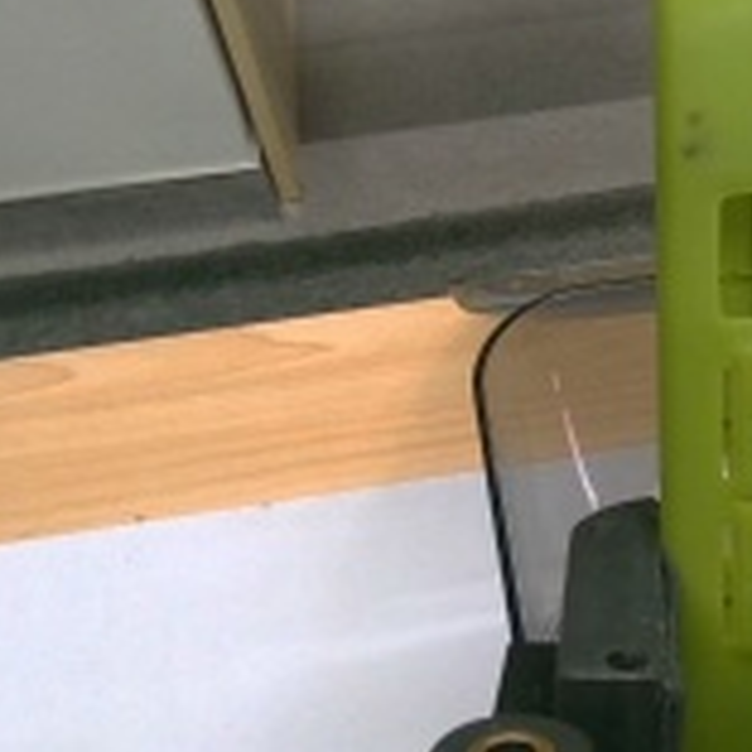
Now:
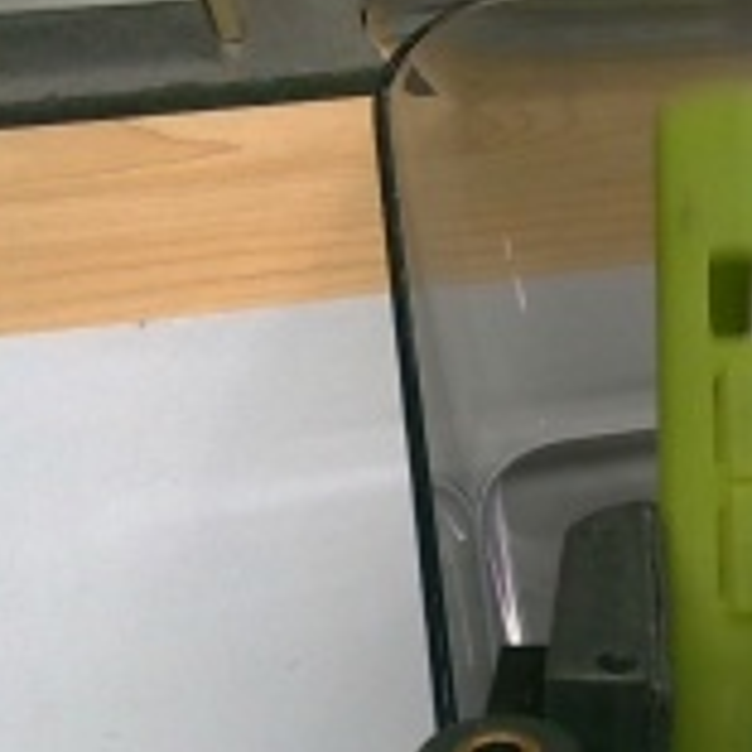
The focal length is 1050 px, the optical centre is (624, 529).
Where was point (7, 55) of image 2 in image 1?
[89, 225]
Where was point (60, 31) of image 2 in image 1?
[137, 202]
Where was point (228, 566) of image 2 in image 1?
[345, 704]
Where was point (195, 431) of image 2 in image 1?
[313, 593]
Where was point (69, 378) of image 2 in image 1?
[211, 552]
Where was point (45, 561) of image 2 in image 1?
[199, 704]
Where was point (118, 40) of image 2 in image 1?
[188, 208]
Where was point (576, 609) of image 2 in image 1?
on the gripper
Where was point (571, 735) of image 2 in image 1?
on the gripper
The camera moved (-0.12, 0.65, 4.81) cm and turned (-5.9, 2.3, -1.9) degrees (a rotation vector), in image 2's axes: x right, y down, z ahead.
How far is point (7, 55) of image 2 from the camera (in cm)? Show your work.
In image 1: (89, 225)
Lens distortion: too large to triangulate
Depth by eye ≈ 121.3 cm
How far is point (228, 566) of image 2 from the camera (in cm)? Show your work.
In image 1: (345, 704)
Lens distortion: small
Without the rotation = (345, 704) rotated by (5.9, -2.3, 1.9) degrees = (299, 586)
Parallax in x = 299 − 228 = 71 px
Pixels from centre = 299 − 624 = -325 px
Depth = (focal length × move right − pixels from centre × move ahead) ÷ parallax = (1050 × (-0.12) − (-325) × 4.81) ÷ 71 = (-126 − (-1563.25)) ÷ 71 = 1437.25 ÷ 71 = 20.2 cm
